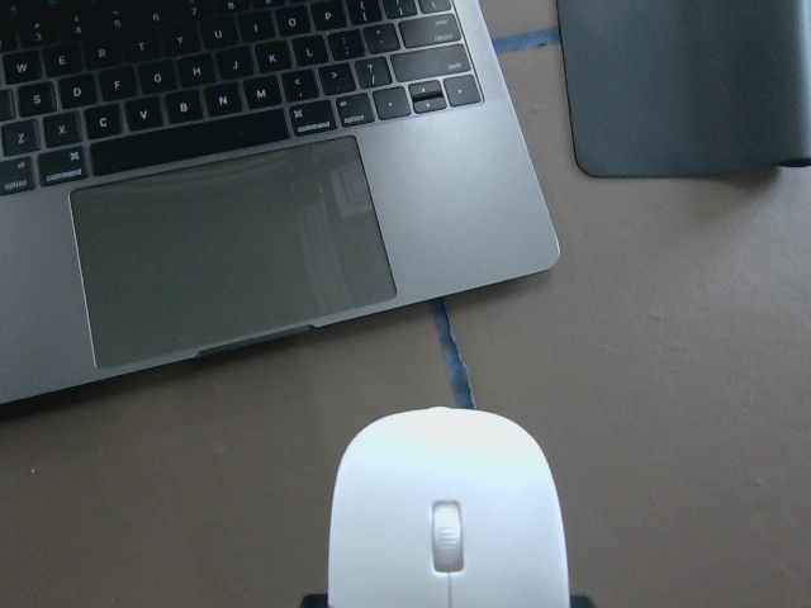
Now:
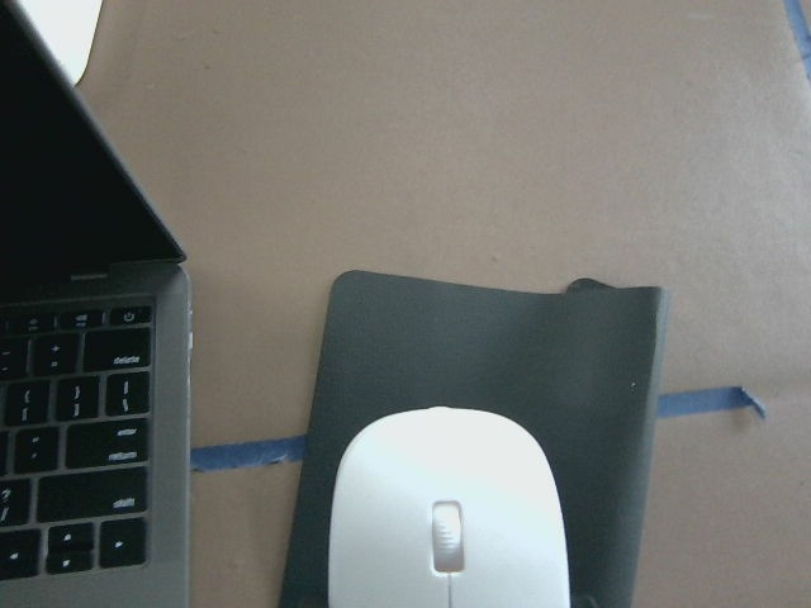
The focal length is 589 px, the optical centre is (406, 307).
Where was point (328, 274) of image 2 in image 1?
out of view
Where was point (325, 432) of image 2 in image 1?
[573, 19]
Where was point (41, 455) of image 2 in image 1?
[385, 41]
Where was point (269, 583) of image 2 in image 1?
[562, 113]
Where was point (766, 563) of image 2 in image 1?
out of view
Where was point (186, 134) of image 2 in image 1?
out of view
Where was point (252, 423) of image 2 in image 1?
[521, 19]
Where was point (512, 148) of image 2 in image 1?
out of view
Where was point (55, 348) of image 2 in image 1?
out of view
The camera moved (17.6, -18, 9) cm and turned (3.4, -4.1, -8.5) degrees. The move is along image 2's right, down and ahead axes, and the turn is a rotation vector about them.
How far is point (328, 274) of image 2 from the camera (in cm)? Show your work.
Same point in image 1: out of view, so can't triangulate
Estimated depth ≈ 26.8 cm
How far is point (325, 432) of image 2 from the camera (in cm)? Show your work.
Same point in image 1: (573, 19)
Lens distortion: small
With the camera's turn undone = (573, 19) rotated by (-3.4, 4.1, 8.5) degrees = (653, 85)
Disparity in y = 85 − 432 = -347 px
Pixels from centre = 85 − 307 = -222 px
Depth = (focal length × move down − pixels from centre × move ahead) / disparity = (589 × (-18) − (-222) × 9) / (-347) = (-10602 − (-1998)) / (-347) = -8604 / (-347) = 24.8 cm
